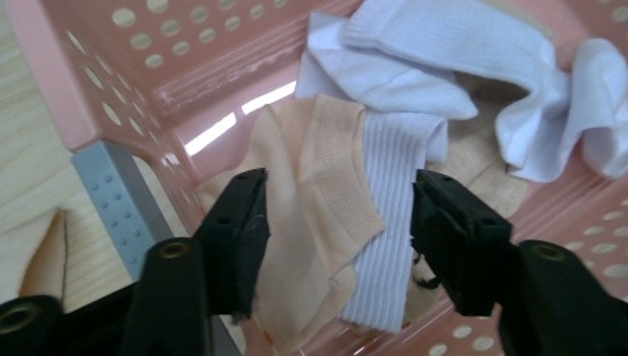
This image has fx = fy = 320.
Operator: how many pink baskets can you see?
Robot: just one
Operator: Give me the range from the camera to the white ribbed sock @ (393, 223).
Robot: In this image, the depth of the white ribbed sock @ (393, 223) is roughly 15.3 cm.
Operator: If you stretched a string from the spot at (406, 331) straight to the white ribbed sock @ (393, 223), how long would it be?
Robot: The real-world distance between the spot at (406, 331) and the white ribbed sock @ (393, 223) is approximately 6.2 cm.
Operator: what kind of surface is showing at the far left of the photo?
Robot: it's a light surface with a wood-grain look.
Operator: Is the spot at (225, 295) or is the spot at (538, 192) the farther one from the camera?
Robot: From the camera's viewpoint, the farther of the spot at (225, 295) and the spot at (538, 192) is the spot at (538, 192).
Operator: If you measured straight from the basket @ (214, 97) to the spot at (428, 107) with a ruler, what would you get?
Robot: distance from the basket @ (214, 97) to the spot at (428, 107) is roughly 11.7 cm
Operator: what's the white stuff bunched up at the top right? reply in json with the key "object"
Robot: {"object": "sock"}
